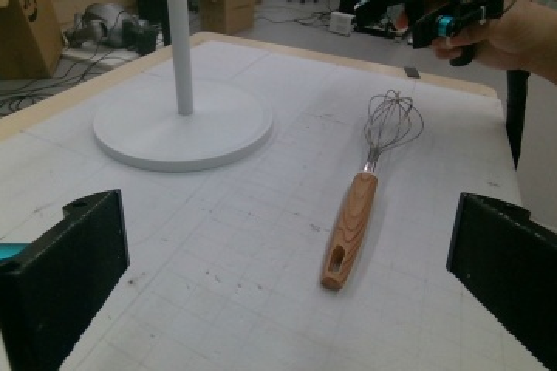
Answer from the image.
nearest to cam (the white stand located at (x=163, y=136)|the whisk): the white stand
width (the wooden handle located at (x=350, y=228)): 2.2 centimetres
